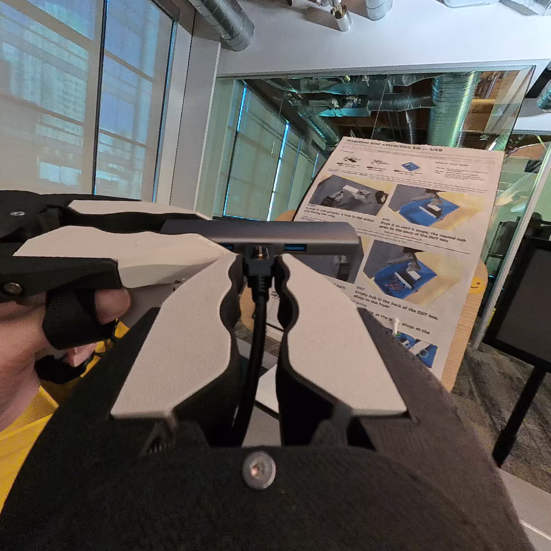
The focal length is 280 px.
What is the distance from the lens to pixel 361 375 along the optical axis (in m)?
0.073

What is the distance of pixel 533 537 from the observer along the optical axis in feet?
0.894

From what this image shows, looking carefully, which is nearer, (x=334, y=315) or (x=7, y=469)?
(x=334, y=315)

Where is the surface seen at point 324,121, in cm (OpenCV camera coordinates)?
(85.6, -274.4, 502.0)

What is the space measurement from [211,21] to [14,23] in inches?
61.19

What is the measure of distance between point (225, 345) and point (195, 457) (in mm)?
32

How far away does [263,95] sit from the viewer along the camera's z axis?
14.836 ft

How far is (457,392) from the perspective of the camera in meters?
2.259

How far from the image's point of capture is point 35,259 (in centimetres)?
11.0

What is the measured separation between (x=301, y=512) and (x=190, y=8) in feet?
13.925

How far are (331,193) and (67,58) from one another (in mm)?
3018

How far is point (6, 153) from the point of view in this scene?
207.9 centimetres

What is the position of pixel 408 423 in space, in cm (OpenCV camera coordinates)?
(2.9, 3.2, 6.3)

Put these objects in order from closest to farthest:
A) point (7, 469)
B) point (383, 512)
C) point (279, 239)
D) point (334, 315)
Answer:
1. point (383, 512)
2. point (334, 315)
3. point (279, 239)
4. point (7, 469)

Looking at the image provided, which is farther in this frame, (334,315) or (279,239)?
(279,239)

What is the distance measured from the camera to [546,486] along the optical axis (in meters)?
1.500

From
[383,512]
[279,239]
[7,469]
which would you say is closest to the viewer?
[383,512]

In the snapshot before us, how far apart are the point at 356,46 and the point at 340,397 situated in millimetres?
3235

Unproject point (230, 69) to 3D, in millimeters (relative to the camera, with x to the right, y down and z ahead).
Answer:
(-496, -2259, 3051)

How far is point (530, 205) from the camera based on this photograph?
10.220 ft

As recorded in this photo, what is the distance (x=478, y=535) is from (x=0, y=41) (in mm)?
3193

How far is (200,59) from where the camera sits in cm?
306.4
